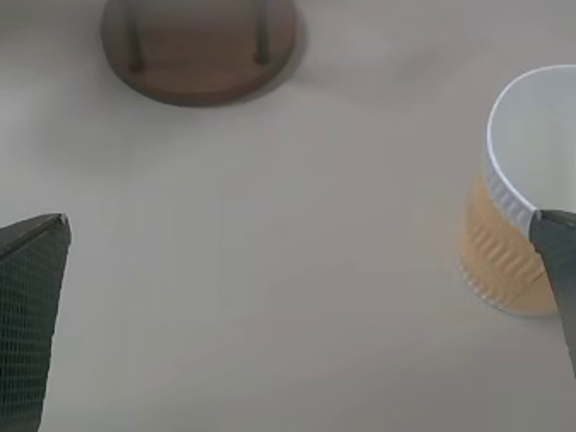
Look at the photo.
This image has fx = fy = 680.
Work out whether the surface at (108, 144) or the surface at (223, 345) is the more distant one. Reply in plain English.
=> Of the surface at (108, 144) and the surface at (223, 345), the more distant from the viewpoint is the surface at (108, 144).
Camera-to-surface at (352, 134) range? Reply in plain English.
=> The depth of the surface at (352, 134) is 329 mm.
Distance from camera: which is greater, the surface at (352, 186) or the surface at (544, 84)? Reply in plain English.
=> In terms of distance to the camera, between the surface at (352, 186) and the surface at (544, 84) the larger belongs to the surface at (352, 186).
The surface at (176, 328) is how far from the camera? Reply in plain English.
=> The distance between the lens and the surface at (176, 328) is 276 mm.
